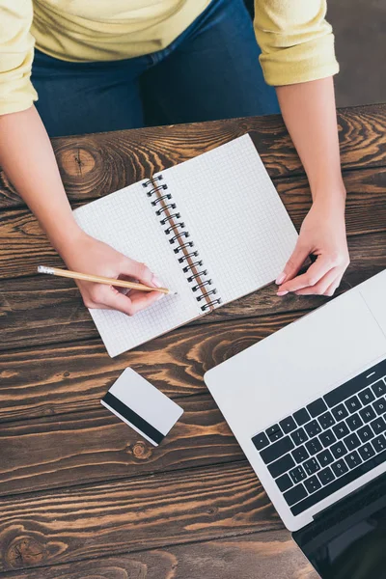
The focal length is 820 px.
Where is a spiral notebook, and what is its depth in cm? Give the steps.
Position in the image: (194, 238)
Edge pixels: (92, 316), (269, 179)
Size in pixels = √((269 − 92)² + (316 − 179)²) = 224 px
True size ≈ 28.0 cm
Depth = focal length × true size ÷ size in pixels = 820 × 28.0 ÷ 224 = 102.5 cm
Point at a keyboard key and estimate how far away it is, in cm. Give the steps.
Position in the image: (277, 450)
Edge pixels: (262, 458), (291, 441)
Size in pixels = √((291 − 262)² + (458 − 441)²) = 34 px
True size ≈ 4.0 cm
Depth = focal length × true size ÷ size in pixels = 820 × 4.0 ÷ 34 = 96.5 cm
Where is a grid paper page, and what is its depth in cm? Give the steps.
Position in the image: (148, 248)
Edge pixels: (121, 190), (153, 337)
Size in pixels = √((153 − 121)² + (337 − 190)²) = 150 px
True size ≈ 18.7 cm
Depth = focal length × true size ÷ size in pixels = 820 × 18.7 ÷ 150 = 102.2 cm
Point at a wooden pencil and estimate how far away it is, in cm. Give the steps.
Position in the image: (98, 279)
Edge pixels: (38, 268), (172, 292)
Size in pixels = √((172 − 38)² + (292 − 268)²) = 136 px
True size ≈ 15.4 cm
Depth = focal length × true size ÷ size in pixels = 820 × 15.4 ÷ 136 = 92.9 cm
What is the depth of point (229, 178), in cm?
102.9
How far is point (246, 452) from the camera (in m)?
0.978
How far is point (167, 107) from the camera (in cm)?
120.9
